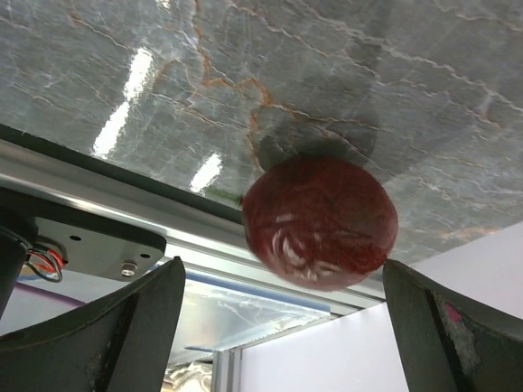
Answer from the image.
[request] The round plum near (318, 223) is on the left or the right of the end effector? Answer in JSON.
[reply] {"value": "right"}
